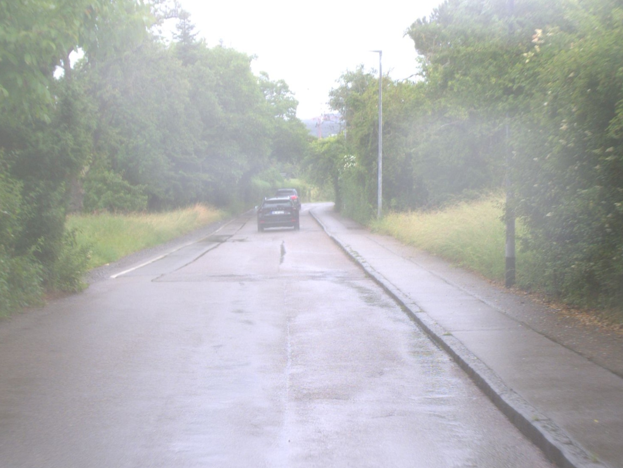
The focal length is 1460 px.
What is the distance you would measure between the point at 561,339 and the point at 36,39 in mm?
6203

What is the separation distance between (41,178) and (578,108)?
852 cm

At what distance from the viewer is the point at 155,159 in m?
70.2

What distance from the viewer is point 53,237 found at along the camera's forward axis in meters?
20.7

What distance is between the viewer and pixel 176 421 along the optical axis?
9965mm

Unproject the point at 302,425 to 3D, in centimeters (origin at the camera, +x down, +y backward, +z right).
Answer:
(128, -984, -6)

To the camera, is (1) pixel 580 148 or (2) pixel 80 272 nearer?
(1) pixel 580 148

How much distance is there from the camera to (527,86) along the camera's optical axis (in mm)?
17029

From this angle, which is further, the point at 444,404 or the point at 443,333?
the point at 443,333

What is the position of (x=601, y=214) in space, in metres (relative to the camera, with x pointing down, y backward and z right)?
(-0.19, -14.68, 2.92)

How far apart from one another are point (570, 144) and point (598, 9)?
5.69ft

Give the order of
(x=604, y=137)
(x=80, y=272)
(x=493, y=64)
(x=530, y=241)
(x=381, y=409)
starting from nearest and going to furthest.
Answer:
(x=381, y=409)
(x=604, y=137)
(x=493, y=64)
(x=530, y=241)
(x=80, y=272)

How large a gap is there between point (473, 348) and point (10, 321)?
5.60m

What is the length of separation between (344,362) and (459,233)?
559 inches

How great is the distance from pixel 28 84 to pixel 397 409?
6604 millimetres

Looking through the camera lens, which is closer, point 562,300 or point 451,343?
point 451,343

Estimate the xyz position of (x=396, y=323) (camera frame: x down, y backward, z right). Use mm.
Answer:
(1039, -17105, 999)

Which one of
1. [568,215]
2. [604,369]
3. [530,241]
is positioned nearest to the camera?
[604,369]

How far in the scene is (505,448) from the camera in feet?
29.5

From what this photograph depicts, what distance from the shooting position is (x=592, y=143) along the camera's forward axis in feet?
48.2

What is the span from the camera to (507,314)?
17.0 metres

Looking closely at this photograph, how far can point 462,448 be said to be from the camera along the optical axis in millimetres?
9136

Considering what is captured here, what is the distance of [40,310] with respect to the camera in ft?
61.7
